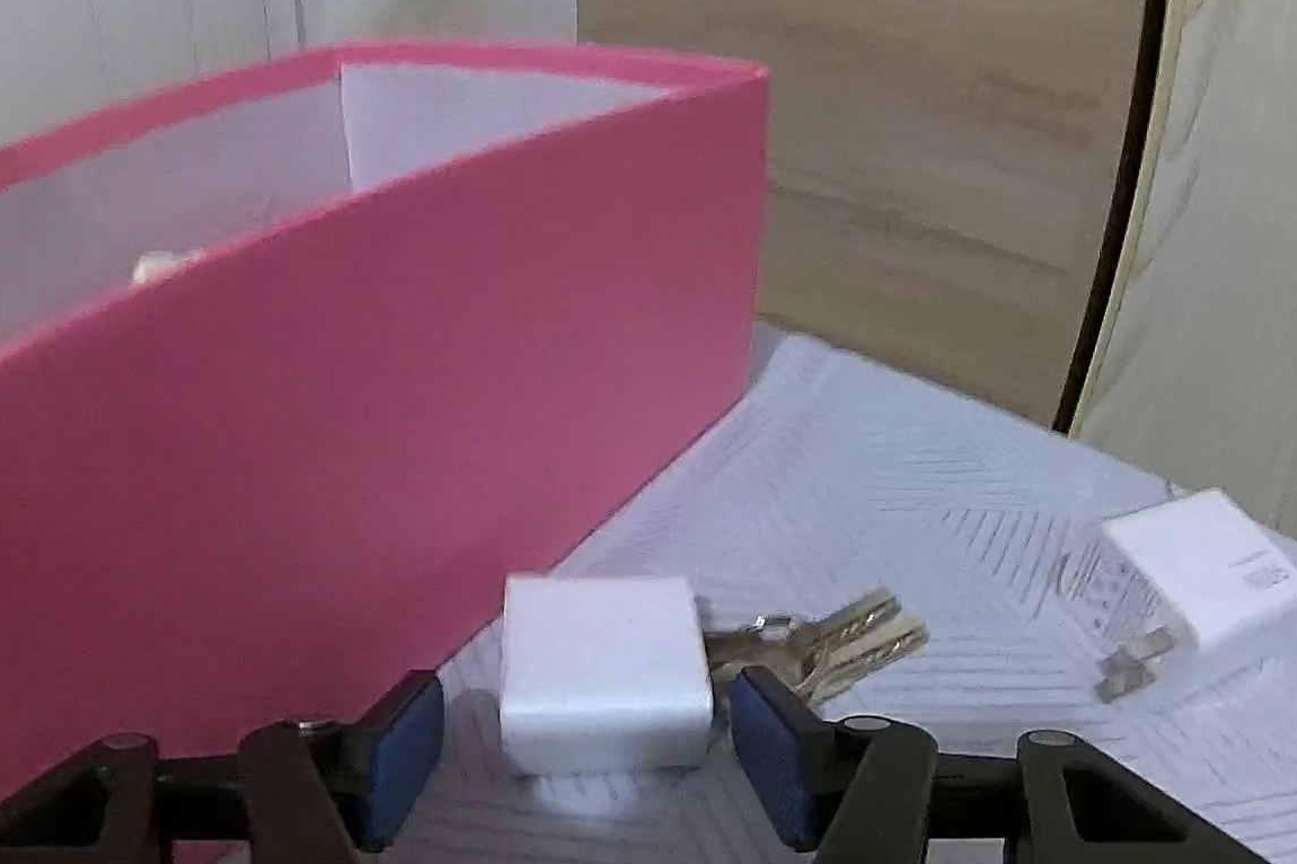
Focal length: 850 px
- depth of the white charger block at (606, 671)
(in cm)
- 15.7 centimetres.
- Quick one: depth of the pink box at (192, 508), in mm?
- 119 millimetres.
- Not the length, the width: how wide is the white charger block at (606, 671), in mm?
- 39 millimetres.
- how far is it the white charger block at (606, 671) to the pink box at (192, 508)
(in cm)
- 8.0 centimetres.
